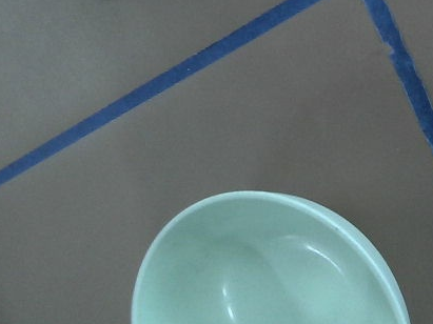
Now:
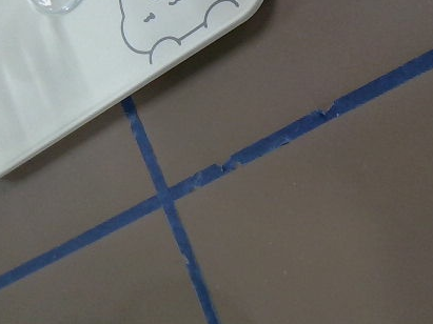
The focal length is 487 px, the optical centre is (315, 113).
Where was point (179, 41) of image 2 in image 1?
out of view
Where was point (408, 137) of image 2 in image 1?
out of view
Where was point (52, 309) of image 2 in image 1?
[184, 137]
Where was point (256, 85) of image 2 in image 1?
out of view
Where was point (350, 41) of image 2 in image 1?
out of view
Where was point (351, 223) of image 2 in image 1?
out of view
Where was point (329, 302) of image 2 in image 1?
out of view
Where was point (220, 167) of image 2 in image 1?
out of view
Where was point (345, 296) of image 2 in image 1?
out of view
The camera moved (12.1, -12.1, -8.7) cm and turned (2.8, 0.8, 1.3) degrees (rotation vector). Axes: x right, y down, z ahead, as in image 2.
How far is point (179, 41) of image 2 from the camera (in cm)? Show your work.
In image 1: out of view, so can't triangulate
Estimated depth ≈ 33.4 cm
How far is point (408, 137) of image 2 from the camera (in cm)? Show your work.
In image 1: out of view, so can't triangulate
Estimated depth ≈ 28.2 cm
